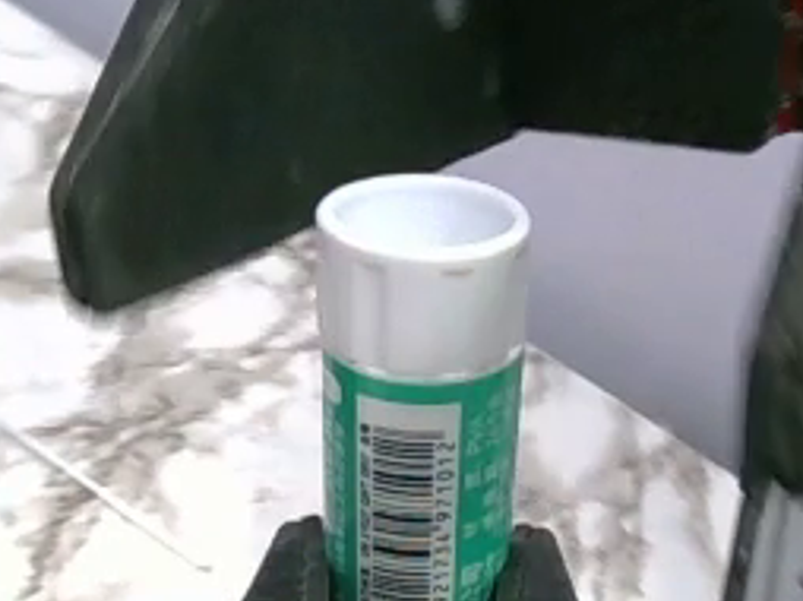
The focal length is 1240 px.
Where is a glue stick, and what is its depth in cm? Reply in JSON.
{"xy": [422, 251], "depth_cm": 10.5}
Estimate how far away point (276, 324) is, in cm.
71.4
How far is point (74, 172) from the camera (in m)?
0.113
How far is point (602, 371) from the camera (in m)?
0.860
